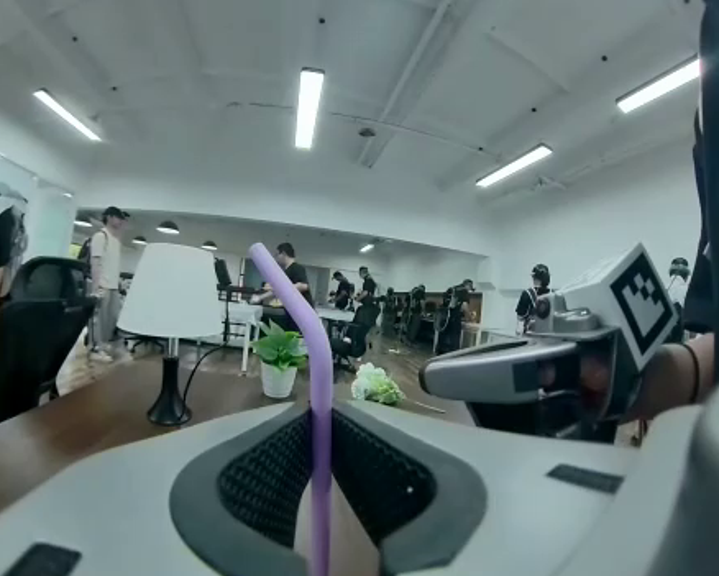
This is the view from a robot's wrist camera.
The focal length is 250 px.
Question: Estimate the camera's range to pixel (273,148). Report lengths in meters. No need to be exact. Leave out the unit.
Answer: 3.7

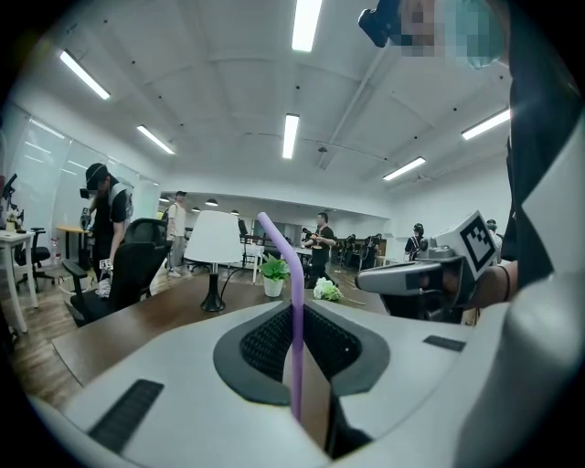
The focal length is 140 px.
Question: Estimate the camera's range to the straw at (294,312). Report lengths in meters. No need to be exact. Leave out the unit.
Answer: 0.1

